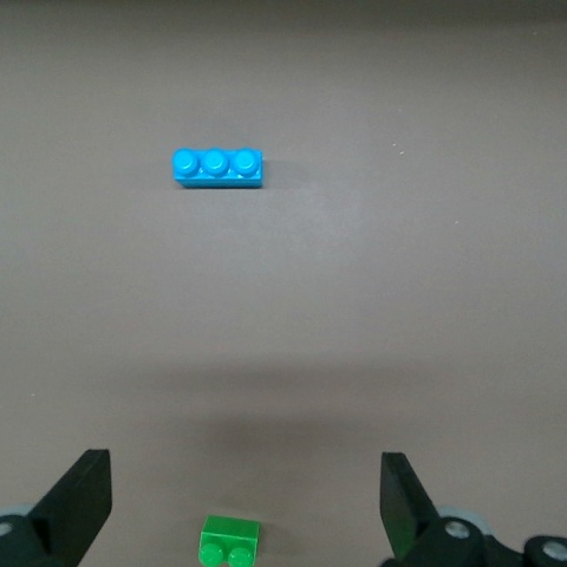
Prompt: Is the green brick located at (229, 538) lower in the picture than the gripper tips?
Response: Yes.

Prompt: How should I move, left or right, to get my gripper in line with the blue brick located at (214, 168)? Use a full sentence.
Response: Relative to the gripper, the blue brick located at (214, 168) is on the left.

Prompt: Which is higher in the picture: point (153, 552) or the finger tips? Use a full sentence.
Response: The finger tips are higher in the picture.

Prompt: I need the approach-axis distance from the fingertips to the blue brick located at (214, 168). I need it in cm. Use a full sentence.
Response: To be level with the blue brick located at (214, 168), the gripper must still advance 33.3 centimeters.

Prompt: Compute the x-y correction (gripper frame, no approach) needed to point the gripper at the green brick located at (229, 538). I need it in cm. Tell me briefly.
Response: Go 4.2 centimeters left and 24.2 centimeters down.

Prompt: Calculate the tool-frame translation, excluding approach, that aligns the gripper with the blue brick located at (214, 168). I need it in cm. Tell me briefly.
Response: Move the gripper 5.6 centimeters left and 16.0 centimeters up.

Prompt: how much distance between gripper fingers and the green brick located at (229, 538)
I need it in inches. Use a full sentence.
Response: Distance from the claw tips to the green brick located at (229, 538) is estimated at 15.8 inches.

